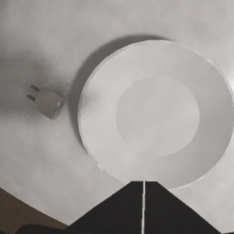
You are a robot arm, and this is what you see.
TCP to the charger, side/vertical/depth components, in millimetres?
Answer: 103 millimetres left, 25 millimetres up, 101 millimetres forward
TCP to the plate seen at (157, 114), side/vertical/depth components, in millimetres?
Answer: 12 millimetres right, 11 millimetres up, 110 millimetres forward
